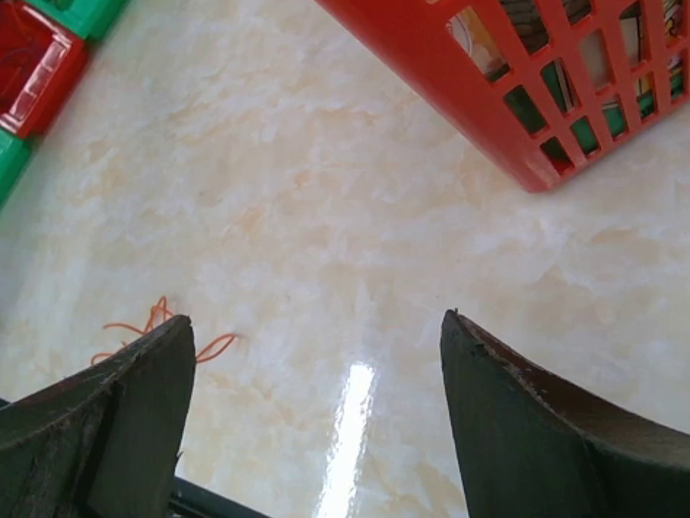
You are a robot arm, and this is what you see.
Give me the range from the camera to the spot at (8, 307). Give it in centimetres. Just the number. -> 54.0
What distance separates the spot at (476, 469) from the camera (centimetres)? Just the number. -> 11.6
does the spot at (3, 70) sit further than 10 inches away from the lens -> yes
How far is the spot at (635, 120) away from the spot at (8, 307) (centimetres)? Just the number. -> 54.7
